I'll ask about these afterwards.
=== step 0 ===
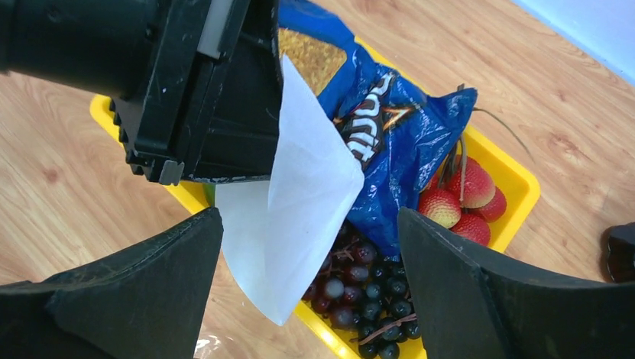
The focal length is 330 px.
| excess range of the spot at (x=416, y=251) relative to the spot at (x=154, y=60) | 3 cm |
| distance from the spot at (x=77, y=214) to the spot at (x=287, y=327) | 24 cm |
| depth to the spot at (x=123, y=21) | 10 cm |
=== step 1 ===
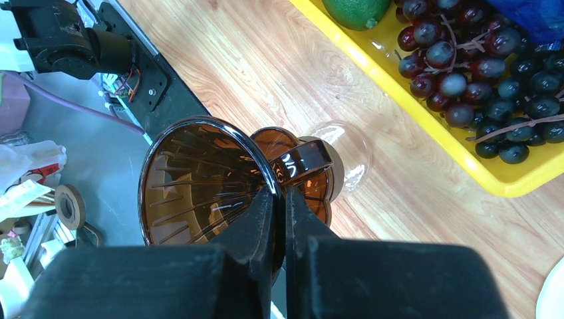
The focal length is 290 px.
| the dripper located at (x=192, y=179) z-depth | 19 cm |
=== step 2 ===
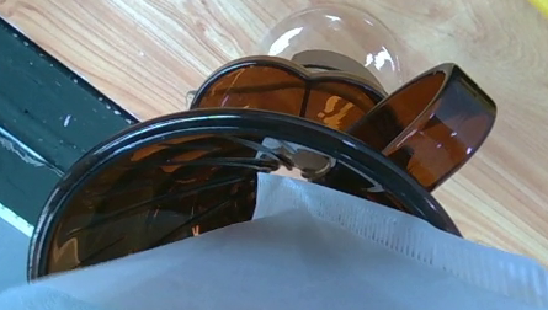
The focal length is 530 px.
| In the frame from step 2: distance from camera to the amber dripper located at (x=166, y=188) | 14 cm |
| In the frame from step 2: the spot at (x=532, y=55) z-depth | 28 cm |
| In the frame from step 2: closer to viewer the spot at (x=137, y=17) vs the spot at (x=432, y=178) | the spot at (x=432, y=178) |
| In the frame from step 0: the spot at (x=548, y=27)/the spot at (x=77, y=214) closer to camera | the spot at (x=77, y=214) |
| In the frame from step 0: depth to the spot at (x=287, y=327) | 31 cm |
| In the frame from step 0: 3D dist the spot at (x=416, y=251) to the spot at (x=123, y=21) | 13 cm |
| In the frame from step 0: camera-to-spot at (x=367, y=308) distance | 29 cm |
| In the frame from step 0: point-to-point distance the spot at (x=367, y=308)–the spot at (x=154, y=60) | 26 cm |
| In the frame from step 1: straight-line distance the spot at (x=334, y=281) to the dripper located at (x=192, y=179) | 17 cm |
